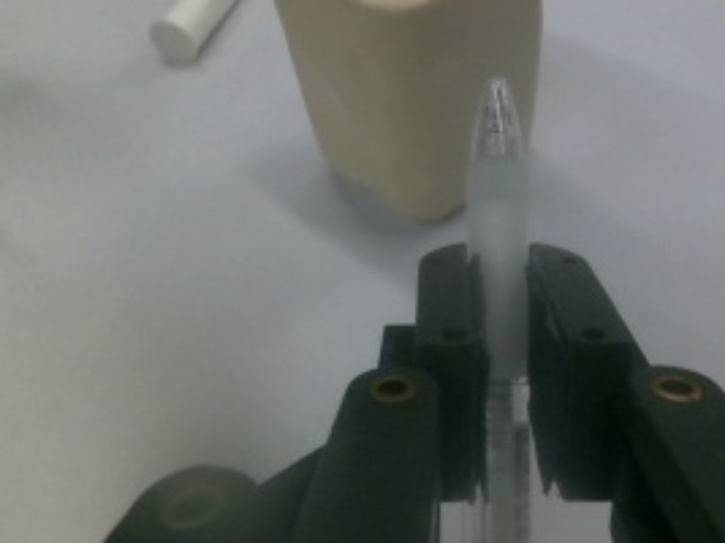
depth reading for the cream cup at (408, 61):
18 centimeters
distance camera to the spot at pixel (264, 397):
22 centimeters
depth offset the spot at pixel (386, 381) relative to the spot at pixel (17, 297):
-20 centimeters
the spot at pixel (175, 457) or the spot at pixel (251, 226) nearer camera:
The spot at pixel (175, 457)
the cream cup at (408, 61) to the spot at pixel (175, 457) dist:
16 centimeters
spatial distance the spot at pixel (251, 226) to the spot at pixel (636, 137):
19 centimeters
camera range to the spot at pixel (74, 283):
27 centimeters
